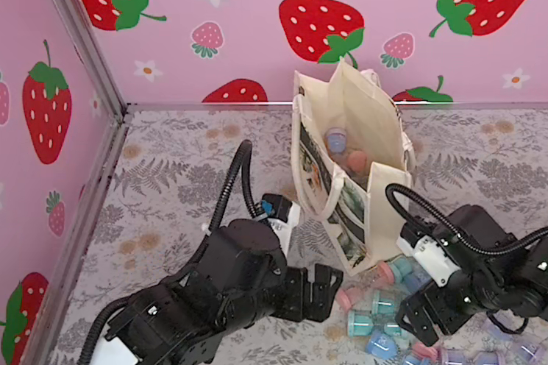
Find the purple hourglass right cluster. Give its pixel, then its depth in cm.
(541, 358), 85.8 cm
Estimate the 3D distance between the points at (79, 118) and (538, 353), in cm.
96.2
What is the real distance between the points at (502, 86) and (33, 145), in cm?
97.2
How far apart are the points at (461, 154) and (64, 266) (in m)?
0.828
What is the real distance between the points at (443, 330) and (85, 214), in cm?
79.4
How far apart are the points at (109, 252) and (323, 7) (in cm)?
62.6
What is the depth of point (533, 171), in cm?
112.3
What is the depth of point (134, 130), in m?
1.198
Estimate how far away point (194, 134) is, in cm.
119.1
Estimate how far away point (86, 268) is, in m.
0.983
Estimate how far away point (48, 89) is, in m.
0.995
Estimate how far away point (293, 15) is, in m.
1.094
